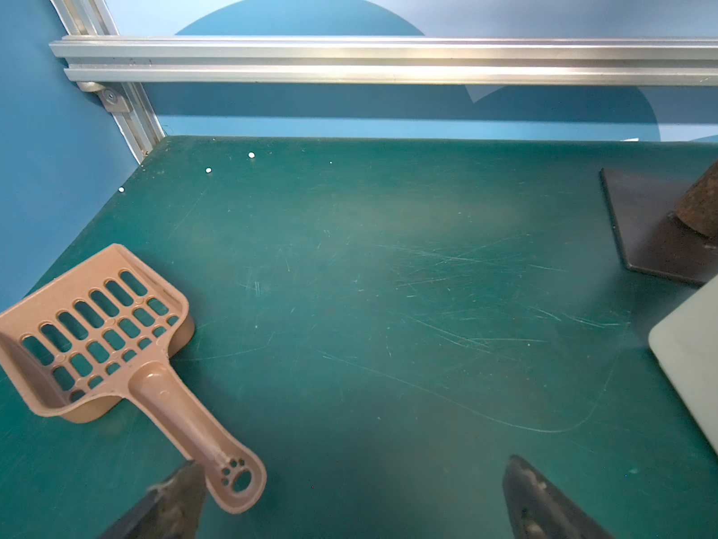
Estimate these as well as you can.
1. What's the forward offset of the brown scoop at x=89, y=335 from the fingertips along the tool axis?
Around 0.101 meters.
2. how far left or right do the fingers have to go to be in line with the brown scoop at x=89, y=335
0.172 meters to the left.
